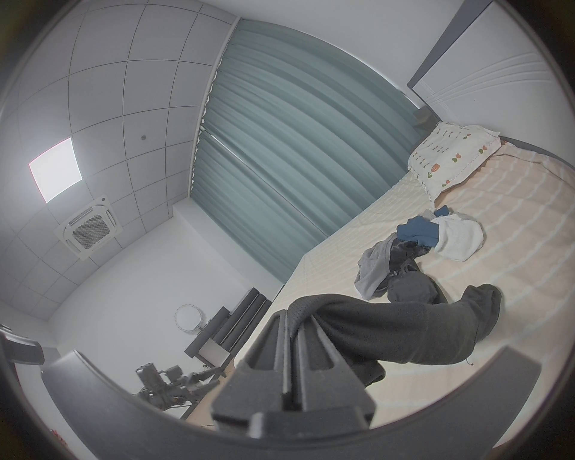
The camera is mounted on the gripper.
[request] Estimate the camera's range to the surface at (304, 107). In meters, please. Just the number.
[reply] 1.31
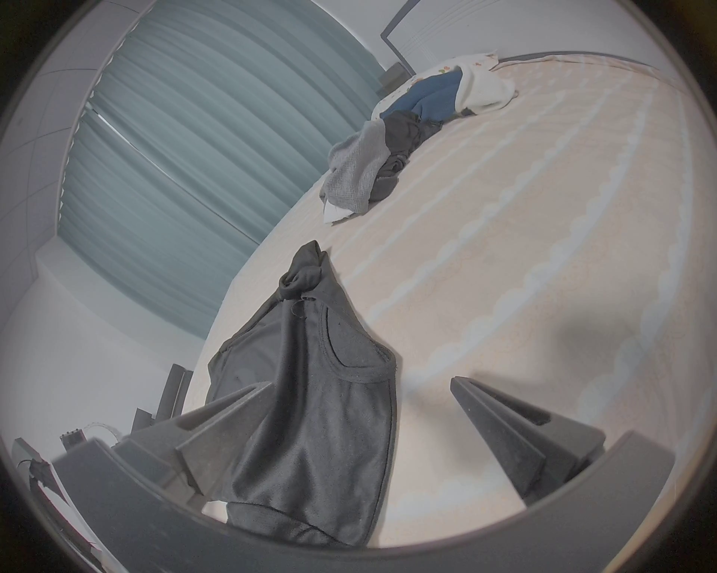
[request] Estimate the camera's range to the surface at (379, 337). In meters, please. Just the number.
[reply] 0.17
